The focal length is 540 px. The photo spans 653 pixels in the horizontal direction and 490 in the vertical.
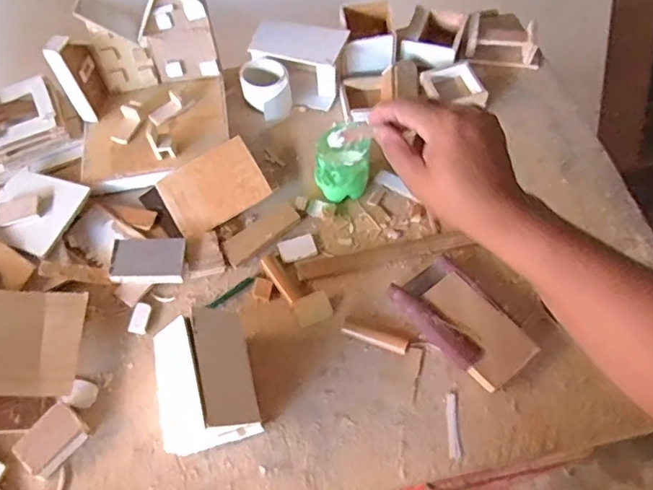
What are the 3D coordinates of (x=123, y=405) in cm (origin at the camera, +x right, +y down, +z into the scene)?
(-19.1, 15.1, 49.4)

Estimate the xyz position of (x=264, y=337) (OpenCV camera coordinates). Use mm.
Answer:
(-62, 91, 528)

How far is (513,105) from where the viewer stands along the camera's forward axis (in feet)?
2.241

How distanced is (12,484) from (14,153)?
37.7cm

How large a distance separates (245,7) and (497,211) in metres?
0.912

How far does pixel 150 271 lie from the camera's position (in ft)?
1.764

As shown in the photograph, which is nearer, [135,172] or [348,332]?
[348,332]

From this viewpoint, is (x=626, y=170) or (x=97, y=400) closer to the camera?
(x=97, y=400)

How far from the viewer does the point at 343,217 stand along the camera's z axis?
0.602 metres

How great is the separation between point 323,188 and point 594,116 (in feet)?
3.693

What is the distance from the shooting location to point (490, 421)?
495 millimetres

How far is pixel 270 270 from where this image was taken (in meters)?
0.562

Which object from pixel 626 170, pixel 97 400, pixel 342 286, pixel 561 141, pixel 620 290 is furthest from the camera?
pixel 626 170

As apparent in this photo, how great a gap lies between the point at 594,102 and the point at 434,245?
3.601 ft

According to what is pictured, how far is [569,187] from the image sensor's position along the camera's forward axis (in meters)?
0.597

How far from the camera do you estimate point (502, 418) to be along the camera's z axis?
19.54 inches

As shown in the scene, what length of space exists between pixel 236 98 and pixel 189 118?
77 mm

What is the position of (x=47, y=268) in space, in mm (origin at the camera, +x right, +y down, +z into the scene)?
(-292, 24, 543)

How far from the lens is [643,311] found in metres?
0.358

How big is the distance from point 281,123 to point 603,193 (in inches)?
14.96

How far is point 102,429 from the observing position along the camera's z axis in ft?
1.585

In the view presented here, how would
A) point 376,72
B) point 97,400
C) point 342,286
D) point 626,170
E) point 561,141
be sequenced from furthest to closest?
1. point 626,170
2. point 376,72
3. point 561,141
4. point 342,286
5. point 97,400

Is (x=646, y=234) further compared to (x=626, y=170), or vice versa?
(x=626, y=170)
